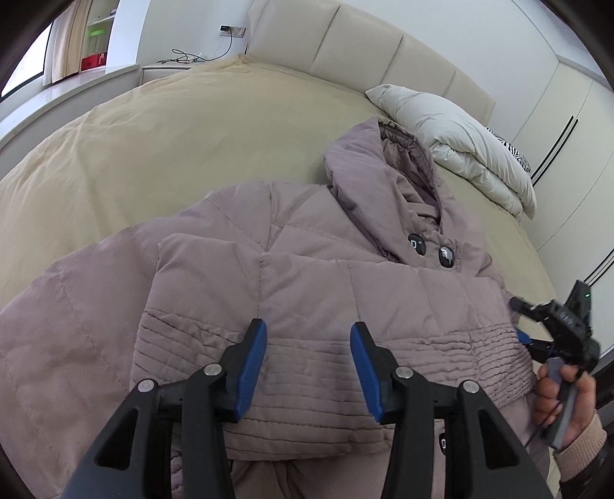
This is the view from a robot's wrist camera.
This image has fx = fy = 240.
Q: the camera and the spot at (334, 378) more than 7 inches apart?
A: no
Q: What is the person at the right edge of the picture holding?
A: They are holding a black hand-held gripper device with a handle.
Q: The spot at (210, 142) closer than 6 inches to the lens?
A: no
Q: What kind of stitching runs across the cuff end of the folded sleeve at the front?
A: It has several closely spaced, parallel lines of stitching.
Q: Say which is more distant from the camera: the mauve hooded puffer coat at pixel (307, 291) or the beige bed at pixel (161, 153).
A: the beige bed
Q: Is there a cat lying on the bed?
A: No, there isn't.
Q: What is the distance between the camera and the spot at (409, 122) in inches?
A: 30.9 inches
